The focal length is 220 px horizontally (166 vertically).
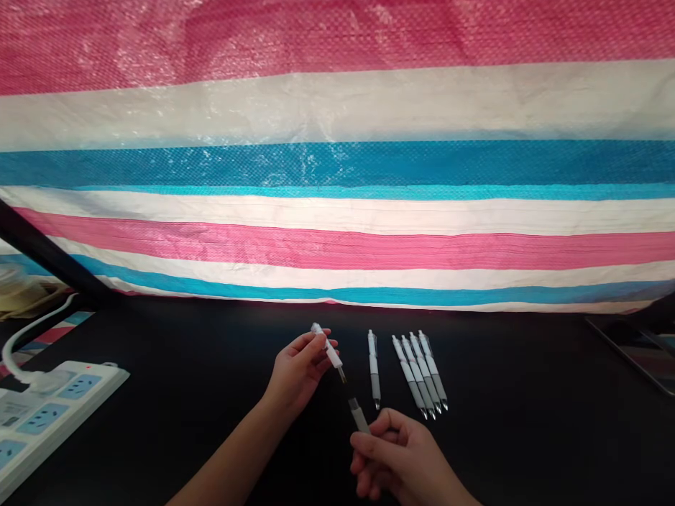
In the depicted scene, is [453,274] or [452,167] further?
[453,274]

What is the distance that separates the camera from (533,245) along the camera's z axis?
27.1 centimetres

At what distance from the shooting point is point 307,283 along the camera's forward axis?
0.337 metres

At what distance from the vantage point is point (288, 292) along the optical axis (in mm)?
374

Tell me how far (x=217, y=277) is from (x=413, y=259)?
11.62 inches

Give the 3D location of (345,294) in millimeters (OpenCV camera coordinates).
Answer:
(14, 89, 364)

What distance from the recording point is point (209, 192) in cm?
27.0

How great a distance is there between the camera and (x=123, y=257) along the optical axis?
372 mm

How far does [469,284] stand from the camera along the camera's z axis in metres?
0.328

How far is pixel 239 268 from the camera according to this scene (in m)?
0.334

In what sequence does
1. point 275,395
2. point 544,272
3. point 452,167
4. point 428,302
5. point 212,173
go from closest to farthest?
point 452,167, point 212,173, point 275,395, point 544,272, point 428,302

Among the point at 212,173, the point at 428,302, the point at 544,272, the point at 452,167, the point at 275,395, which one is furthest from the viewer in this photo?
the point at 428,302

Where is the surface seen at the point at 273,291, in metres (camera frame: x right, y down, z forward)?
(-0.105, 0.084, 0.374)

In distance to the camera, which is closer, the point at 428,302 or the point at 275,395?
the point at 275,395

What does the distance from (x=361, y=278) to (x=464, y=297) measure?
0.188 meters

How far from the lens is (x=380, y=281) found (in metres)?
0.334

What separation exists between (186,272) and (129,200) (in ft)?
0.498

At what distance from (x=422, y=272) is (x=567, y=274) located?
0.210 meters

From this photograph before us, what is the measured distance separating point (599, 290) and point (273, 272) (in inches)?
20.76

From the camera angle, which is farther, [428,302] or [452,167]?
[428,302]

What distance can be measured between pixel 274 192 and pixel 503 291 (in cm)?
39.1

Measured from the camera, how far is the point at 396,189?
8.74 inches

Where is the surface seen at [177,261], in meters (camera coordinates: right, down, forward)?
(-0.242, 0.018, 0.346)
